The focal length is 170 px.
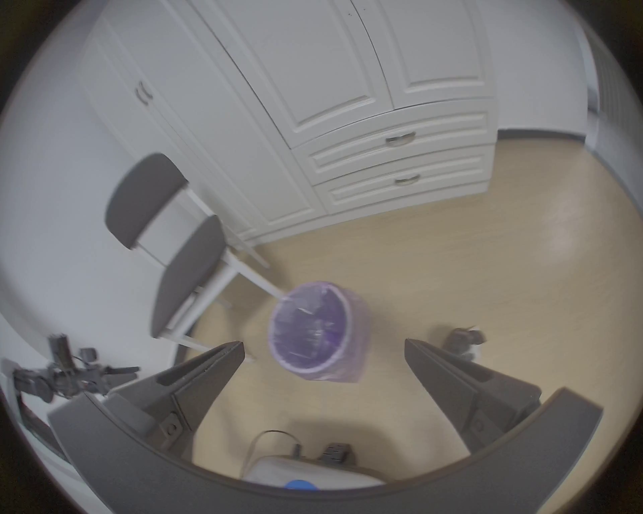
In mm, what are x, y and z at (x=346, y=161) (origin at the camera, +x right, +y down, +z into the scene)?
(96, -370, 616)

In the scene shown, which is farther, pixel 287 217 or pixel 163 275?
pixel 287 217

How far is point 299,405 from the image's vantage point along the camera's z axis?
0.49m

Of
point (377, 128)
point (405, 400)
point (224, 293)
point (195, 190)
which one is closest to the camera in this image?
point (405, 400)

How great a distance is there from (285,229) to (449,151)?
0.89 meters

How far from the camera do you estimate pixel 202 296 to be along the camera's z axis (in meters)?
0.43

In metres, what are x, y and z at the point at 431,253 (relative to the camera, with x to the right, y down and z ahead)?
(0.419, -0.014, 0.594)

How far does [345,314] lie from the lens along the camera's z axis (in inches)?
14.81

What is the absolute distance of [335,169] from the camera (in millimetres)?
650

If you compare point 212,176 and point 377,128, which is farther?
point 212,176

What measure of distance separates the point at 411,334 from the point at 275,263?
0.77m

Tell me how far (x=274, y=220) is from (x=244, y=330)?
0.61 metres

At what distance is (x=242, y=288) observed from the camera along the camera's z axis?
97.6 centimetres

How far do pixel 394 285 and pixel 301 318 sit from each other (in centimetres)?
35.7

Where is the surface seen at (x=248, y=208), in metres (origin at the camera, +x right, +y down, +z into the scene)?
(-0.387, -0.264, 0.874)

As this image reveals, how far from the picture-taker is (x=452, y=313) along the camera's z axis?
0.45m

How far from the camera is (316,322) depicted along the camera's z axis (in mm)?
434

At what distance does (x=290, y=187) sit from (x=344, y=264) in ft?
1.38

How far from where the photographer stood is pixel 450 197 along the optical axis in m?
0.67

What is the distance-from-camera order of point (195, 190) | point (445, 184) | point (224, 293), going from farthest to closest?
point (224, 293)
point (195, 190)
point (445, 184)

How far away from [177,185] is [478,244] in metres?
1.16

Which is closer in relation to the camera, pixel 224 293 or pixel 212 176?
pixel 212 176

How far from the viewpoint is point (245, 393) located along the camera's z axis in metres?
0.59
